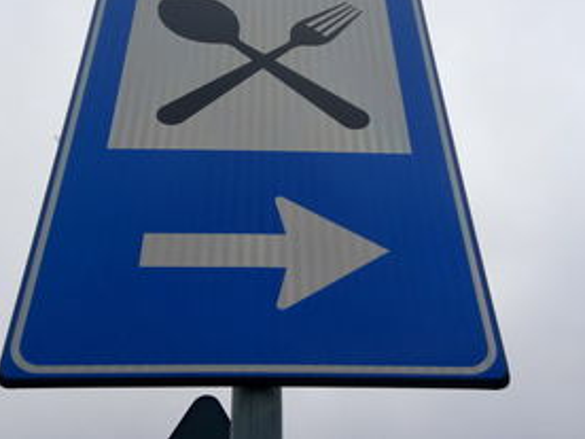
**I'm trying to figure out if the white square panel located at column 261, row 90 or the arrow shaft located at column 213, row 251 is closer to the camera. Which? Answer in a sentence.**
Comparing the white square panel located at column 261, row 90 and the arrow shaft located at column 213, row 251, the smaller distance from the camera belongs to the arrow shaft.

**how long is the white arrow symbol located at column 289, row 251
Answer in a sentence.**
The estimate for the length of the white arrow symbol located at column 289, row 251 is 321 millimetres.

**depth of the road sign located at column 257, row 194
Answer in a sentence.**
From the lens, the road sign located at column 257, row 194 is about 1076 millimetres away.

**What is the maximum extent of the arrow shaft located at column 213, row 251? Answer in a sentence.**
The real-world length of the arrow shaft located at column 213, row 251 comes to approximately 191 millimetres.

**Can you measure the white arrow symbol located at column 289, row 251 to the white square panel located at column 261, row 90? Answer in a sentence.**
The real-world distance between the white arrow symbol located at column 289, row 251 and the white square panel located at column 261, row 90 is approximately 324 millimetres.

